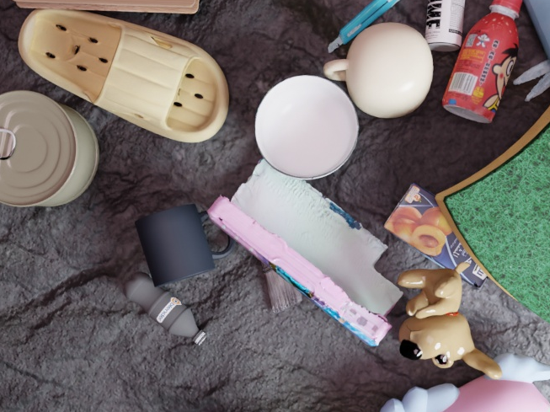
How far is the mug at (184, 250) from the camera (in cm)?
88.0
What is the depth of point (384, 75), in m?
0.789
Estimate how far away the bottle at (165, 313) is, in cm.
89.3
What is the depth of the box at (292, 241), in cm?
84.7
